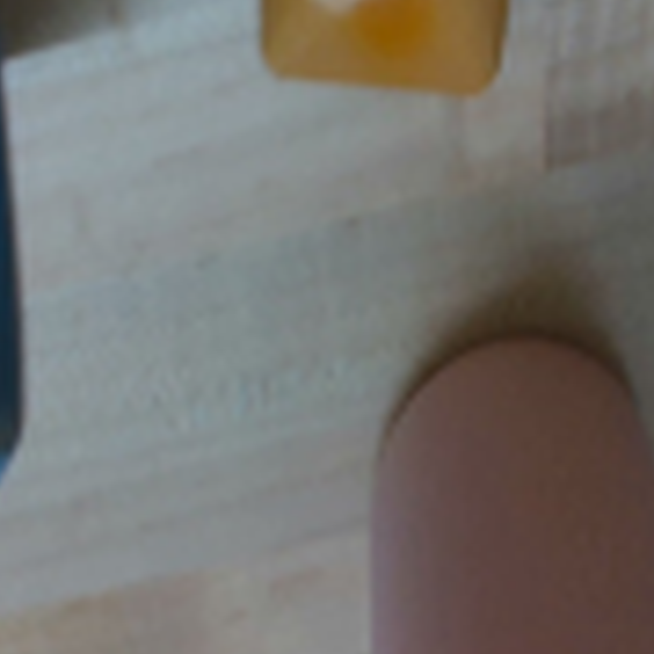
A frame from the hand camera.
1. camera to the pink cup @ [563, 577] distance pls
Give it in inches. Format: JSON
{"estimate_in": 6.3}
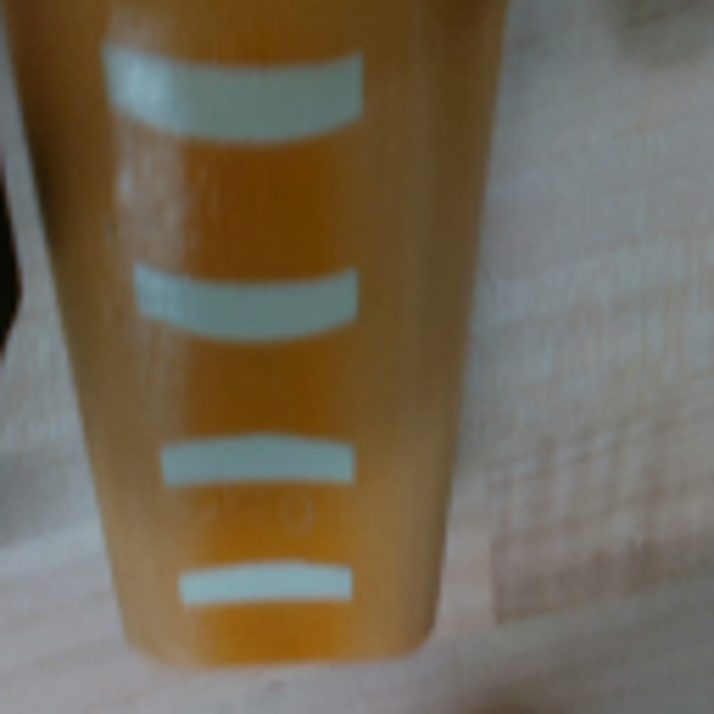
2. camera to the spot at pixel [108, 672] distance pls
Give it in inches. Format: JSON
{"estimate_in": 4.5}
